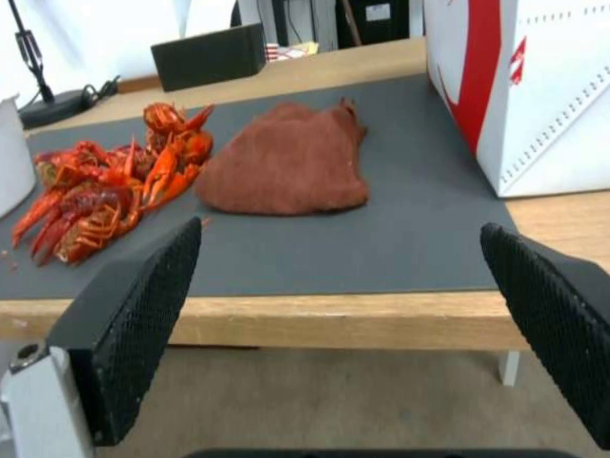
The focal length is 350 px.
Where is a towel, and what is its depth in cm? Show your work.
Location: (286, 161)
Edge pixels: (204, 165), (359, 154)
Size in pixels = √((359 - 204)² + (165 - 154)²) = 155 px
Real size ≈ 15.4 cm
Depth = focal length × real size / size in pixels = 350 × 15.4 / 155 = 34.8 cm
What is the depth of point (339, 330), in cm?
21.6
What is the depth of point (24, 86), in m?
1.008
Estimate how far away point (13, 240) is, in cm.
34.1
